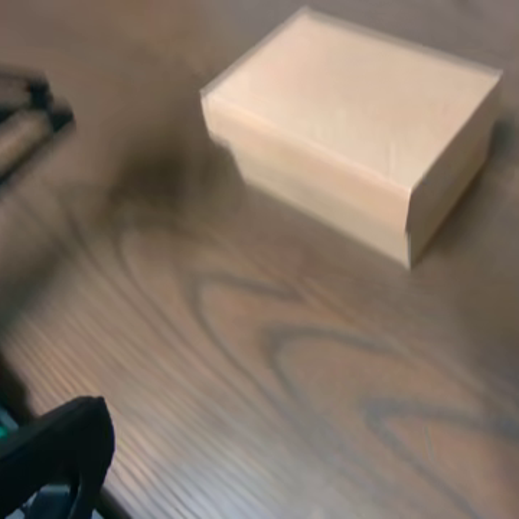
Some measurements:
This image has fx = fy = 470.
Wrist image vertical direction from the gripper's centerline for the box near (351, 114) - up
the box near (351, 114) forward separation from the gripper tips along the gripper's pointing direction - 28.4 centimetres
